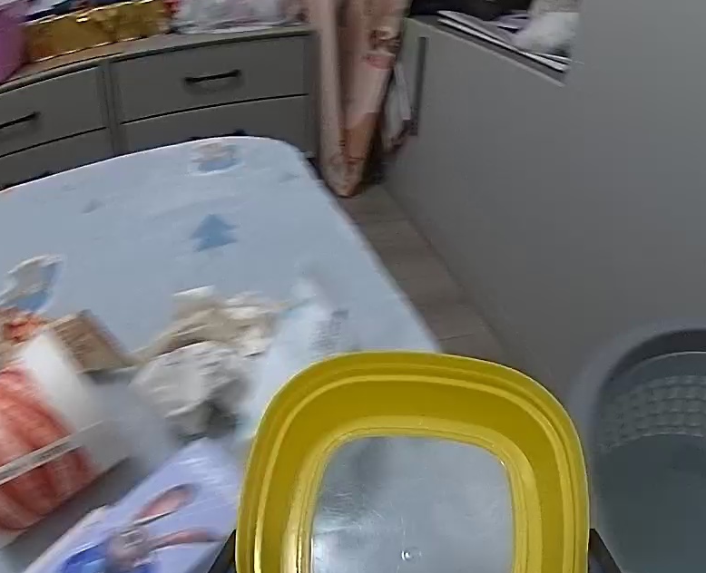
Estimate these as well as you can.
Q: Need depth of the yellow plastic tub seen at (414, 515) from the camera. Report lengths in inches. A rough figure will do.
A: 9 in
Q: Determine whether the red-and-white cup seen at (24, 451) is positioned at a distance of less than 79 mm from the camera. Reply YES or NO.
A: NO
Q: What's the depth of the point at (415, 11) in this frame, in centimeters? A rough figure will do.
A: 125 cm
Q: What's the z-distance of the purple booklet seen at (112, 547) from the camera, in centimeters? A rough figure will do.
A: 17 cm
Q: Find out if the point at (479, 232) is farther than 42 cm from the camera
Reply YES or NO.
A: YES
